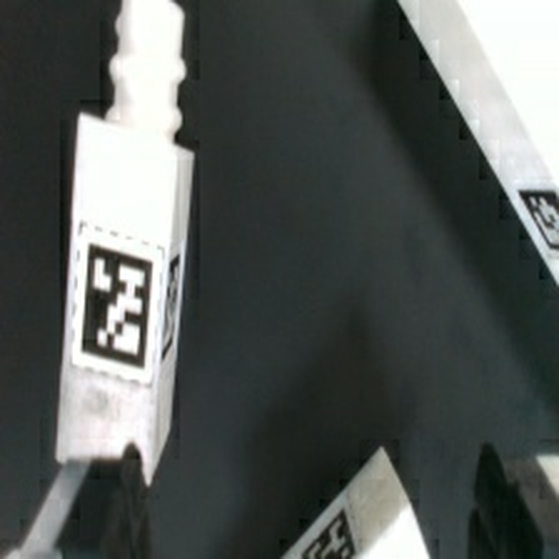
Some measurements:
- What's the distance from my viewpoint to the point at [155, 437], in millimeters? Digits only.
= 131
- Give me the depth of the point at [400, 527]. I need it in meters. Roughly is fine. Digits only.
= 0.14
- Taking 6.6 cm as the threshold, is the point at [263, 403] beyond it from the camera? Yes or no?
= Yes
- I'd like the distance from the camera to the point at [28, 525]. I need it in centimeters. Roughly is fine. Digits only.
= 16
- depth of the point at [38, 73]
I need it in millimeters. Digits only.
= 148
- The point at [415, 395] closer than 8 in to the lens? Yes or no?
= Yes
